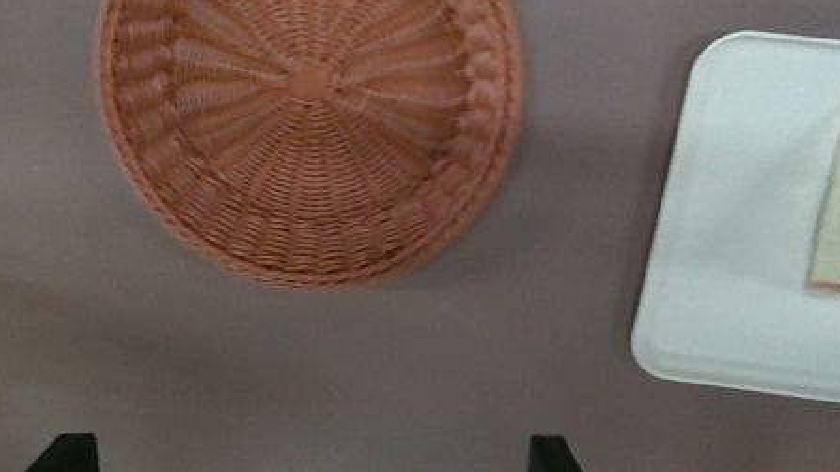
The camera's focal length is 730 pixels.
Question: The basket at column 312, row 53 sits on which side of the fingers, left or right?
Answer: left

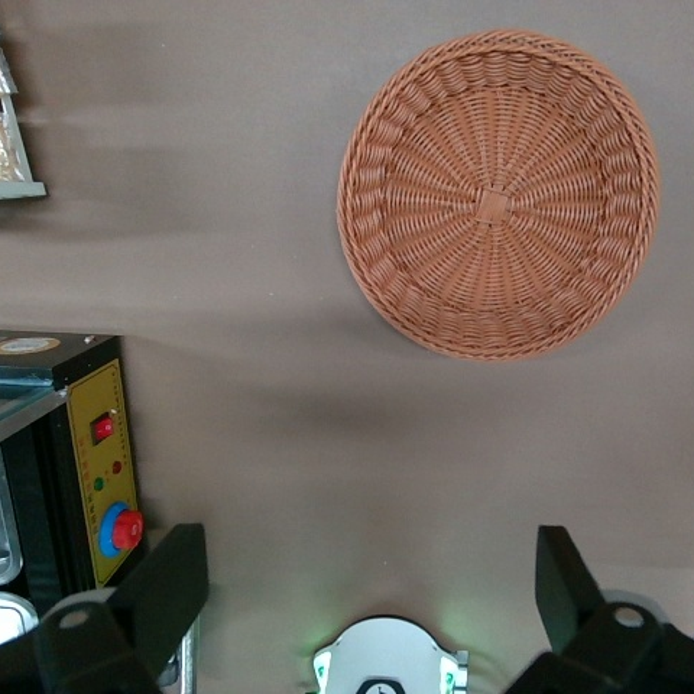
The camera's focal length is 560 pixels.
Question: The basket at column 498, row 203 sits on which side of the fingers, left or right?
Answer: right

